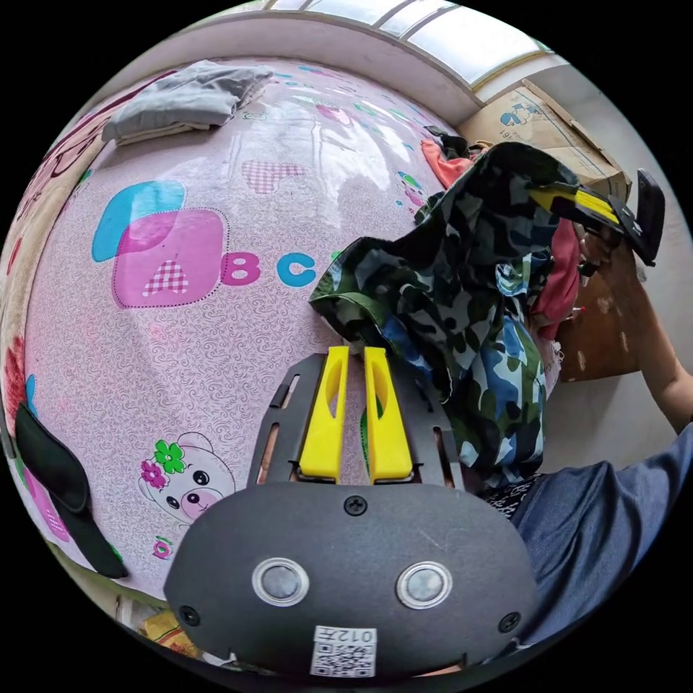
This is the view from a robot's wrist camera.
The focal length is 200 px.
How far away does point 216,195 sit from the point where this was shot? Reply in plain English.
About 7 in from the camera.
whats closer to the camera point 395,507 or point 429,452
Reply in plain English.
Closer: point 395,507
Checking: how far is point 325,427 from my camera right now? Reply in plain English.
Maybe 3 in.
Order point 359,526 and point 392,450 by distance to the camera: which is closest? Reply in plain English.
That would be point 359,526.
